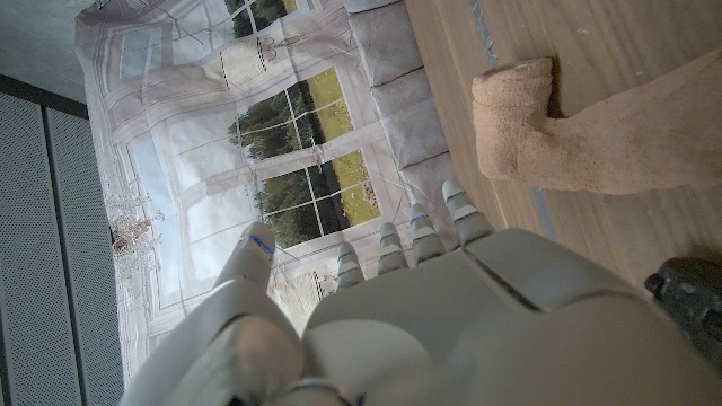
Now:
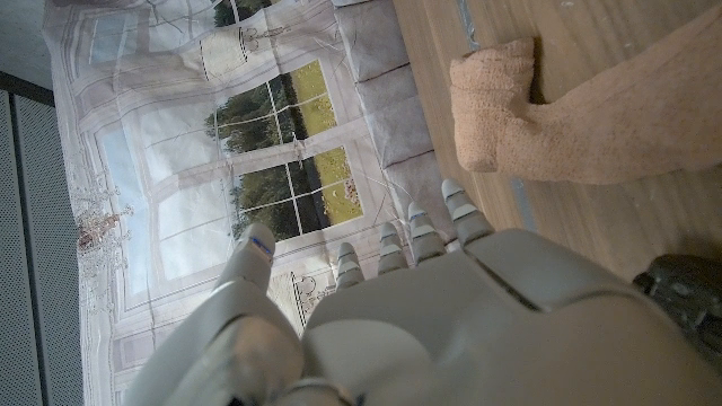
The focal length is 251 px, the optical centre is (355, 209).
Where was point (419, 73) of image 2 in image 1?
[434, 78]
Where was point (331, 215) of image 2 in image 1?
[350, 217]
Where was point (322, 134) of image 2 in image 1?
[339, 139]
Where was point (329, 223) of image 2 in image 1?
[349, 225]
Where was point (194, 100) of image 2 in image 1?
[217, 110]
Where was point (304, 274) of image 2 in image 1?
[326, 273]
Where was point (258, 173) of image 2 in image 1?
[280, 177]
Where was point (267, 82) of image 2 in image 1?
[286, 90]
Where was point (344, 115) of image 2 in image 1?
[360, 119]
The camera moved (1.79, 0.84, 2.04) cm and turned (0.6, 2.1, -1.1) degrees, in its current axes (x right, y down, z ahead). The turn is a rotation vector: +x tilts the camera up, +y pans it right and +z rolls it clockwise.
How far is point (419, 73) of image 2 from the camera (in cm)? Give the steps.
Match in image 1: (434, 78)
Lens distortion: small, but non-square pixels can throw off triangulation
Depth ≈ 47.2 cm
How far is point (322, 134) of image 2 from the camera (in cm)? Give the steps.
Match in image 1: (339, 139)
Lens distortion: small
Without the rotation = (339, 139) rotated by (-0.6, -2.1, 1.1) degrees = (331, 141)
Disparity in x = 331 - 322 = 9 px, too small to triangulate
Depth ≈ 53.9 cm
